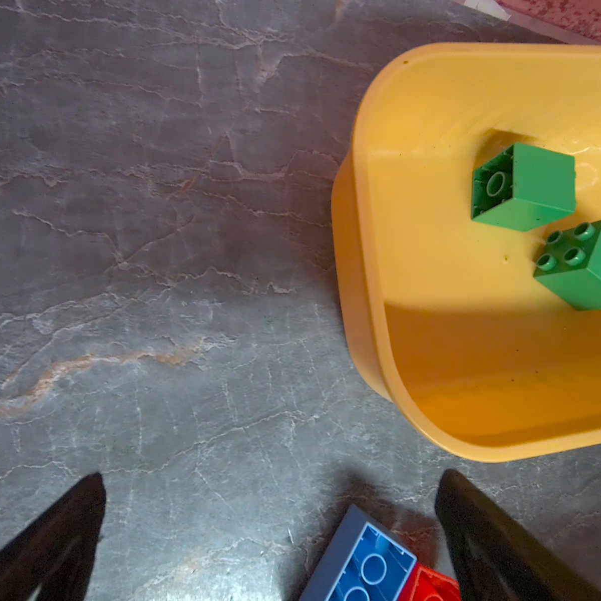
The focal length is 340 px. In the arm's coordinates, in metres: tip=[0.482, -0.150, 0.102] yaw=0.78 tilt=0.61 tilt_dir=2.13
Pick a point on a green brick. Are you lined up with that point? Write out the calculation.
Green brick: pixel (523, 186)
Spot straight below the gripper: (242, 422)
Error right in the image ≈ 0.148 m
Error up in the image ≈ 0.117 m
Image right, in the arm's axes = (cos(yaw), sin(yaw)) = (cos(0.78), sin(0.78)) = (0.711, 0.703)
Image up, in the arm's axes = (-sin(yaw), cos(yaw)) = (-0.703, 0.711)
Move = error right × image right + error up × image up = 0.148 × (0.711, 0.703) + 0.117 × (-0.703, 0.711) = (0.023, 0.187) m
Target = tip + move = (0.482, -0.150) + (0.023, 0.187) = (0.505, 0.037) m
Length of the move = √(0.023² + 0.187²) = 0.188 m
Lined up (within 0.02 m)? 0.188 ≥ 0.02, so no
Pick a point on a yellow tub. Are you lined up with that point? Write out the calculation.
Yellow tub: pixel (516, 376)
Spot straight below the gripper: (242, 422)
Error right in the image ≈ 0.165 m
Error up in the image ≈ 0.020 m
Image right, in the arm's axes = (cos(yaw), sin(yaw)) = (cos(0.78), sin(0.78)) = (0.711, 0.703)
Image up, in the arm's axes = (-sin(yaw), cos(yaw)) = (-0.703, 0.711)
Move = error right × image right + error up × image up = 0.165 × (0.711, 0.703) + 0.020 × (-0.703, 0.711) = (0.103, 0.130) m
Target = tip + move = (0.482, -0.150) + (0.103, 0.130) = (0.585, -0.020) m
Length of the move = √(0.103² + 0.130²) = 0.166 m
Lined up (within 0.02 m)? 0.166 ≥ 0.02, so no
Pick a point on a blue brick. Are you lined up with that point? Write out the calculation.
Blue brick: pixel (362, 570)
Spot straight below the gripper: (242, 422)
Error right in the image ≈ 0.061 m
Error up in the image ≈ -0.068 m
Image right, in the arm's axes = (cos(yaw), sin(yaw)) = (cos(0.78), sin(0.78)) = (0.711, 0.703)
Image up, in the arm's axes = (-sin(yaw), cos(yaw)) = (-0.703, 0.711)
Move = error right × image right + error up × image up = 0.061 × (0.711, 0.703) + (-0.068) × (-0.703, 0.711) = (0.091, -0.005) m
Target = tip + move = (0.482, -0.150) + (0.091, -0.005) = (0.573, -0.155) m
Length of the move = √(0.091² + (-0.005)²) = 0.091 m
Lined up (within 0.02 m)? 0.091 ≥ 0.02, so no
